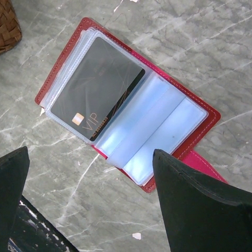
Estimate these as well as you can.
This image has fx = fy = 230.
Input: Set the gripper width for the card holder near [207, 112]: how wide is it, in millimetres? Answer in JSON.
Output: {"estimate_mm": 101}
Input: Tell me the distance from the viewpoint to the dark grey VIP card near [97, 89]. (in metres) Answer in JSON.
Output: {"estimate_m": 0.213}
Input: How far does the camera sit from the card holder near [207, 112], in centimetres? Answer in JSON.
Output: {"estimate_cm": 19.6}
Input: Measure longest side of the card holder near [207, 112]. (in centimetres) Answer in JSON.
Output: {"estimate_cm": 16.1}
